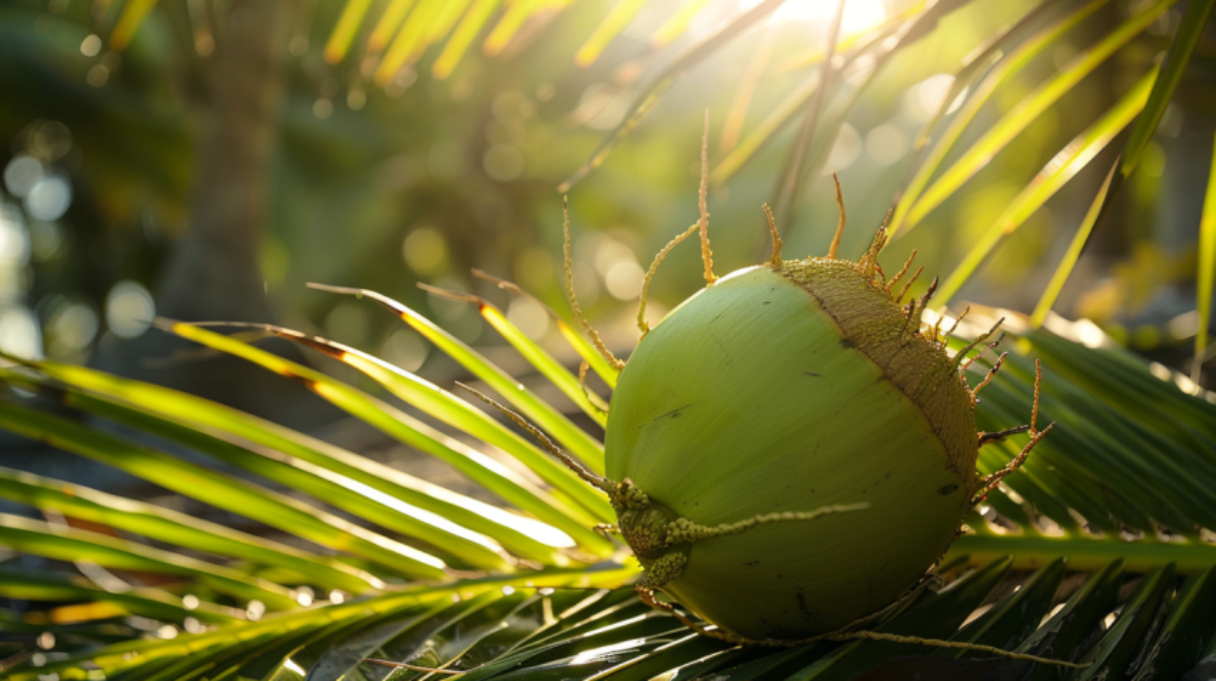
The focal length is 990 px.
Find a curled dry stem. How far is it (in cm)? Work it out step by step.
Position in the image: (847, 630)
Edge pixels: (637, 591), (1083, 664)
Apparent span = √((1083 - 637)² + (664 - 591)²) = 452 px
True span ≈ 21.3 cm
Distance = focal length · true span / apparent span = 990 · 21.3 / 452 = 46.7 cm
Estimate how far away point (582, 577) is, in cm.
58.5
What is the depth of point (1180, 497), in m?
0.557
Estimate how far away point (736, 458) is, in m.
0.419
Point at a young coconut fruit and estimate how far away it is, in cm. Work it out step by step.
Position in the image: (793, 445)
Edge pixels: (677, 613), (909, 261)
Apparent span = √((909 - 677)² + (613 - 261)²) = 422 px
True span ≈ 18.2 cm
Distance = focal length · true span / apparent span = 990 · 18.2 / 422 = 42.7 cm
